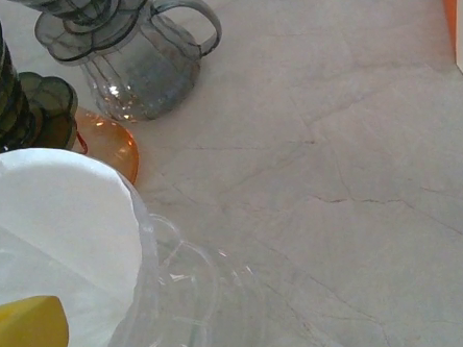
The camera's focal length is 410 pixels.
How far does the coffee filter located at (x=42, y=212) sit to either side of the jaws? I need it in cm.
8.8 centimeters left.
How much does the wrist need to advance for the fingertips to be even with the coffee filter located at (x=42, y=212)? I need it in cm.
6.7 centimeters.
